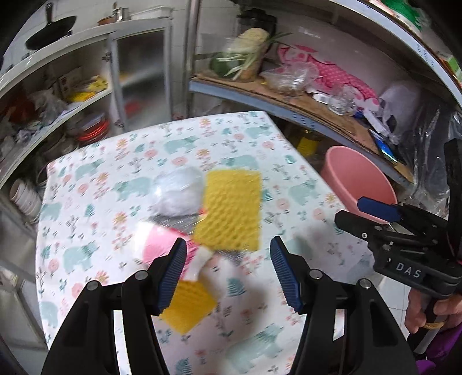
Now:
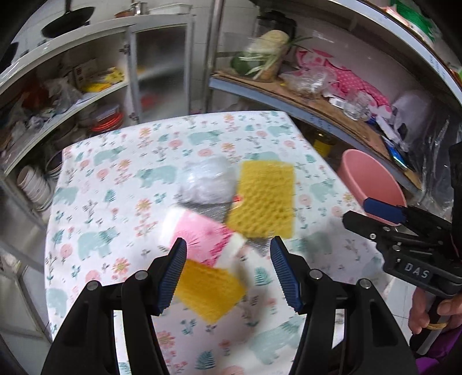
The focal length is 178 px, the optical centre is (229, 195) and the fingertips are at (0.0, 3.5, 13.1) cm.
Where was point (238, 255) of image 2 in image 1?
[208, 267]
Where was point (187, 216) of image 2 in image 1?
[156, 230]
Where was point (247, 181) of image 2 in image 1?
[212, 192]
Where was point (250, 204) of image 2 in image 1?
[215, 216]
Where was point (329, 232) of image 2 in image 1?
[310, 236]
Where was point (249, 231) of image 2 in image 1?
[214, 244]
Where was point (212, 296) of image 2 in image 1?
[184, 307]
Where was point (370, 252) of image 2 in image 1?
[356, 255]
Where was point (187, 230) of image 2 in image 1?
[155, 244]
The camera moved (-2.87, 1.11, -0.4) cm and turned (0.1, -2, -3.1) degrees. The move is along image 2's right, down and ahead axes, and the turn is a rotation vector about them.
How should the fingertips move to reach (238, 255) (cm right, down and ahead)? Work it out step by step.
Same point in image 1: (208, 267)
Lens distortion: small
Corrected for the turn = (208, 267) rotated by (-0.1, 2, 3.1) degrees = (210, 266)
Parallax in x = 210 - 238 = -28 px
Pixels from centre = 210 - 229 = -19 px
Depth = (focal length * move right - pixels from centre * move ahead) / parallax = (178 * (-2.87) - (-19) * (-0.4)) / (-28) = (-510.86 - 7.6) / (-28) = -518.46 / (-28) = 18.5 cm
Right of the camera ~ 0.9 cm
Down from the camera ~ 6.5 cm
From the fingertips = (right, down, depth) - fingertips = (0.9, 6.5, 18.5) - (0.0, 3.5, 13.1) = (0.9, 3.0, 5.4) cm
Between the fingers? no
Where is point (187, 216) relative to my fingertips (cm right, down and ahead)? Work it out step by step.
Same point in image 1: (156, 230)
Lens distortion: too large to triangulate
Depth ~ 17.1 cm
Right of the camera = (x - centre x) * depth / focal length = (187 - 229) * 17.1 / 178 = -4.0 cm
Down from the camera = (y - centre y) * depth / focal length = (216 - 195) * 17.1 / 178 = 2.0 cm
From the fingertips = (right, down, depth) - fingertips = (-4.0, 2.0, 17.1) - (0.0, 3.5, 13.1) = (-4.0, -1.5, 4.0) cm
Between the fingers? no
